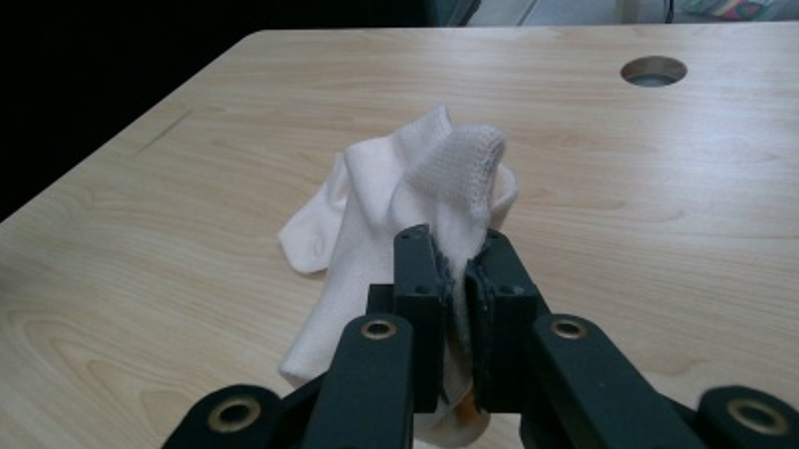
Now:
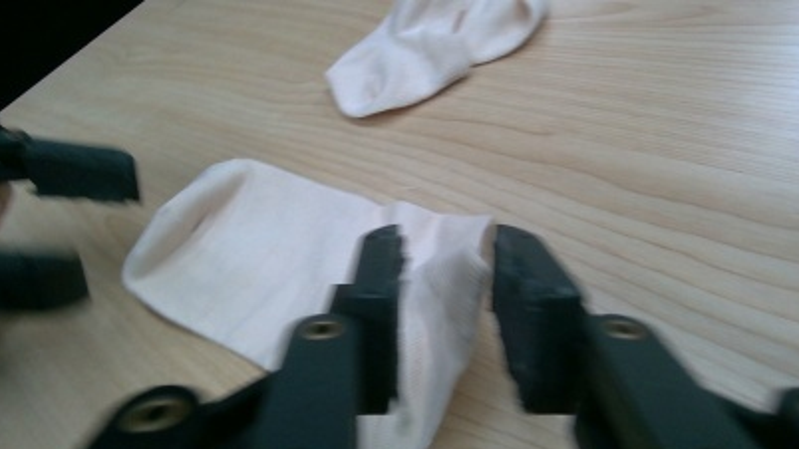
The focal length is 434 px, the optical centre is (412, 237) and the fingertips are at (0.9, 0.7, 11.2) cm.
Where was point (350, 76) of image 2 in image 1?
[298, 236]
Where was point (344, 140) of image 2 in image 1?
[295, 291]
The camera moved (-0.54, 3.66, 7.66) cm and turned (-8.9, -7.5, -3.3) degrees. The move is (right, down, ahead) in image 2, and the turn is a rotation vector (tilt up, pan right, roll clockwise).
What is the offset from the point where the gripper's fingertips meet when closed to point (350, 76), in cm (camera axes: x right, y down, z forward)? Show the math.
Match in image 1: (298, 236)
Lens distortion: small
Without the rotation = (298, 236) rotated by (8.9, 7.5, 3.3) degrees = (358, 164)
Disparity in y = 164 - 76 = 88 px
Pixels from centre = 164 - 237 = -73 px
Depth = (focal length * move down - pixels from centre * move ahead) / disparity = (434 * 3.66 - (-73) * 7.66) / 88 = (1588.44 - (-559.18)) / 88 = 2147.62 / 88 = 24.4 cm
Right of the camera = (x - centre x) * depth / focal length = (350 - 412) * 24.4 / 434 = -3.5 cm
Down from the camera = (y - centre y) * depth / focal length = (76 - 237) * 24.4 / 434 = -9.1 cm
Offset = (right, down, depth) - fingertips = (-3.5, -9.1, 24.4) - (0.9, 0.7, 11.2) = (-4.4, -9.8, 13.2) cm
Between the fingers? no
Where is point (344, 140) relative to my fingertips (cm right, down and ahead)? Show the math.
Match in image 1: (295, 291)
Lens distortion: small
Without the rotation = (295, 291) rotated by (8.9, 7.5, 3.3) degrees = (354, 218)
Disparity in y = 218 - 140 = 78 px
Pixels from centre = 218 - 237 = -19 px
Depth = (focal length * move down - pixels from centre * move ahead) / disparity = (434 * 3.66 - (-19) * 7.66) / 78 = (1588.44 - (-145.54)) / 78 = 1733.98 / 78 = 22.2 cm
Right of the camera = (x - centre x) * depth / focal length = (344 - 412) * 22.2 / 434 = -3.5 cm
Down from the camera = (y - centre y) * depth / focal length = (140 - 237) * 22.2 / 434 = -5.0 cm
Offset = (right, down, depth) - fingertips = (-3.5, -5.0, 22.2) - (0.9, 0.7, 11.2) = (-4.4, -5.7, 11.0) cm
Between the fingers? no
